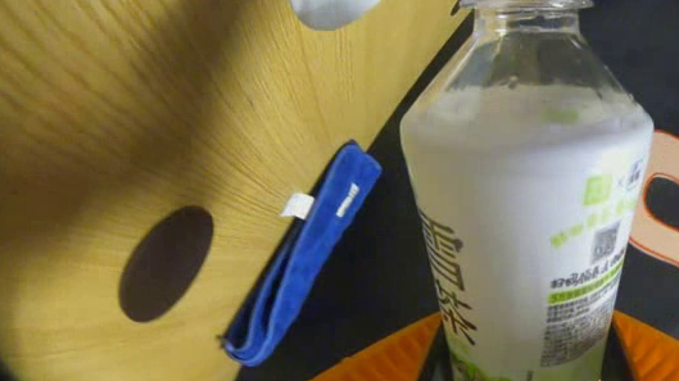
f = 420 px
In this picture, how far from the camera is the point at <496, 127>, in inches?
2.5
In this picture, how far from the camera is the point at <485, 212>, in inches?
2.8
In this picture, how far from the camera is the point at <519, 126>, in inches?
2.5
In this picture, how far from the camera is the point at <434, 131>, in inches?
2.8
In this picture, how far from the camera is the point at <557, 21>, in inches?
2.6
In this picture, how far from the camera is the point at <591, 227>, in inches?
2.6
